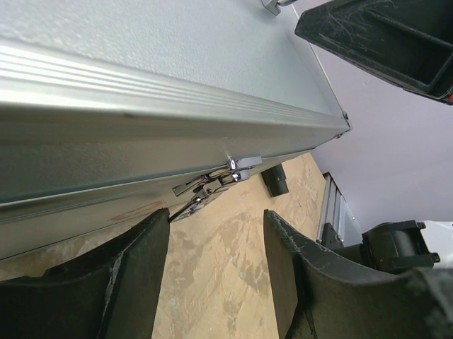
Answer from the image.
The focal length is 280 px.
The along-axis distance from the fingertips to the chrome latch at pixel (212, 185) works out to 0.01 meters.
